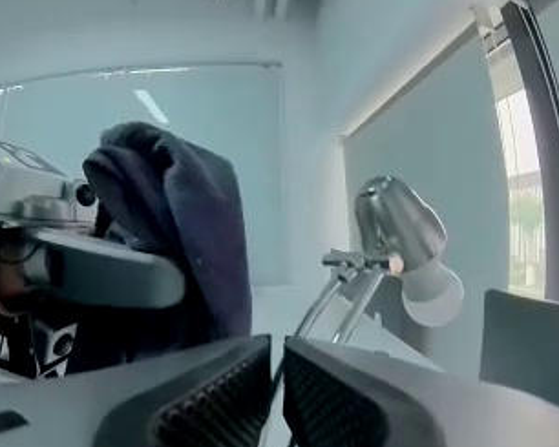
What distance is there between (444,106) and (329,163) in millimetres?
1139

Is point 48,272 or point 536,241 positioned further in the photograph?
point 536,241

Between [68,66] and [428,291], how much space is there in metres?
2.60

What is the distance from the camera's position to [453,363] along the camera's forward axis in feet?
2.46

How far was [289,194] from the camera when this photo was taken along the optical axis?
1.89 metres

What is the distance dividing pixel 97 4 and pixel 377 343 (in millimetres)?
2930

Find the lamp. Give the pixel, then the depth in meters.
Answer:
[402, 228], 0.165 meters

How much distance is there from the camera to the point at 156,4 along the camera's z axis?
169.8 centimetres

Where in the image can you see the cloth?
(178, 221)

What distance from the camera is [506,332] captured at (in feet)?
1.37

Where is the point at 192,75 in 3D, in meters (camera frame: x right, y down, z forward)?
(-0.631, -1.059, 1.783)

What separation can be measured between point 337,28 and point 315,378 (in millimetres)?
1844

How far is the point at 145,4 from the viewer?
1.68 meters

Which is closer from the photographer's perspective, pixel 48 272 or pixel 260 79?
pixel 48 272

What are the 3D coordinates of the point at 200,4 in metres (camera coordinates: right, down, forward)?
(-0.633, -1.697, 1.745)

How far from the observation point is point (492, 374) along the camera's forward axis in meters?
0.44

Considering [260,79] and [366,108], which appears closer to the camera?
[366,108]

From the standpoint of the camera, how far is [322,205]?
1.92 meters

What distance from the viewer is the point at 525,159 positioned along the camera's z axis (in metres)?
0.57
